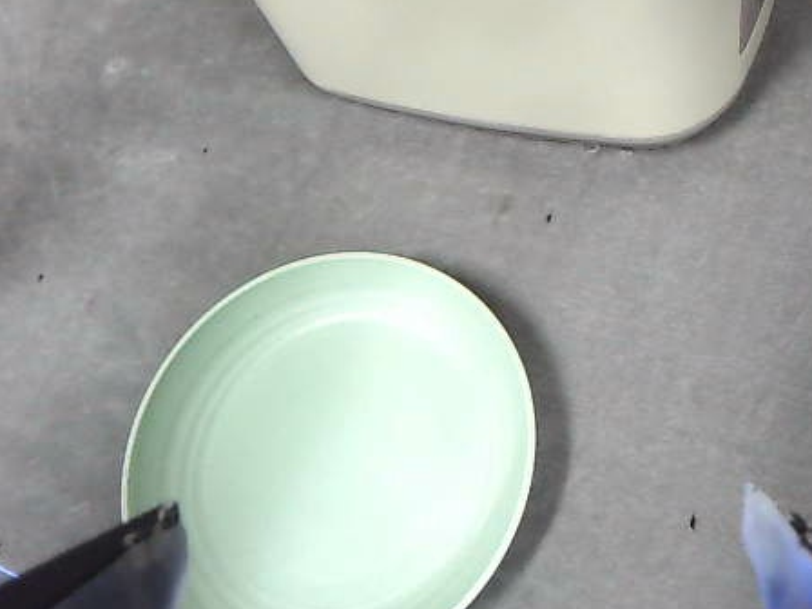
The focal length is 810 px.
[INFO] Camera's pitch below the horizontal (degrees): 59
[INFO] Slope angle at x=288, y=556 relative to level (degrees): 3
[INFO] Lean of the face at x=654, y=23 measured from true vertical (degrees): 0
